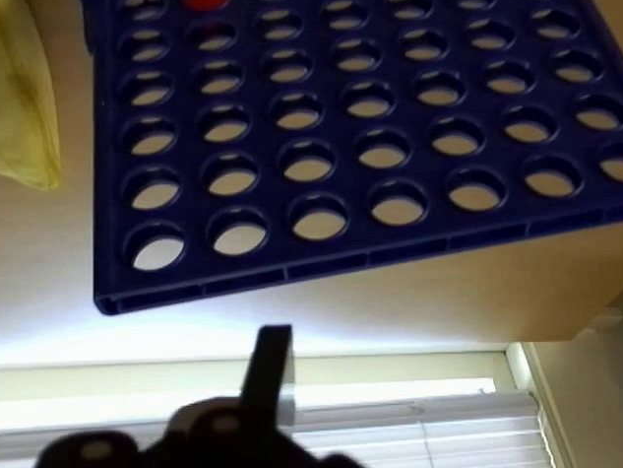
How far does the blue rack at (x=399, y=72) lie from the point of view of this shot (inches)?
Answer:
Approximately 14 in.
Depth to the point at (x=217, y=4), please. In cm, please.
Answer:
Approximately 39 cm.
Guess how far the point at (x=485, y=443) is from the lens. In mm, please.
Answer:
Approximately 887 mm.
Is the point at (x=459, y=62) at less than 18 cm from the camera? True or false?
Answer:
False.
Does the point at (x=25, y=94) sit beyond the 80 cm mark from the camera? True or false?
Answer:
False.
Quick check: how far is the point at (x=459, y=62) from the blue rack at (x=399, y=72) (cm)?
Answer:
Approximately 3 cm.
